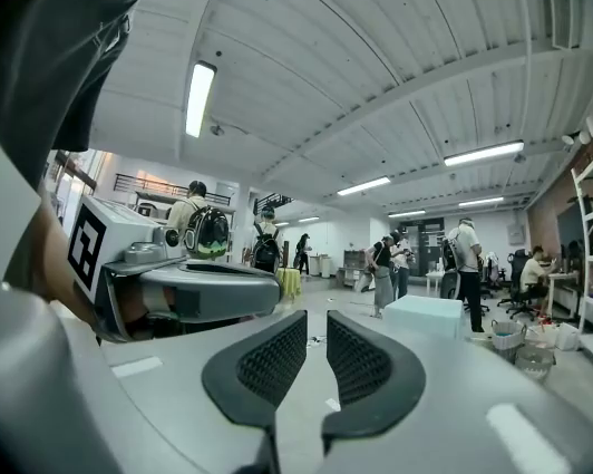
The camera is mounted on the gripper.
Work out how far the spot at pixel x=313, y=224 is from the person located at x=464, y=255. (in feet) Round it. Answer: 15 feet
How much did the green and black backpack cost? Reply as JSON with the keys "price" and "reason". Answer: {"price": null, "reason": "The price of the backpack can't be told from a photo."}
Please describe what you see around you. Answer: I see a large indoor space with a white ribbed ceiling and long bright light fixtures. Several people are standing around, some wearing backpacks, and someone is sitting at a desk on the right. My black gripper jaws are in the foreground, with another gripper-like device carrying a square black and white marker on the left.
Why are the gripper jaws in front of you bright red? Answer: They aren't red; the gripper jaws are black.
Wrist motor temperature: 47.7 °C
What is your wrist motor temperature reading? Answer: My wrist motor temperature reads 47.7 °C.
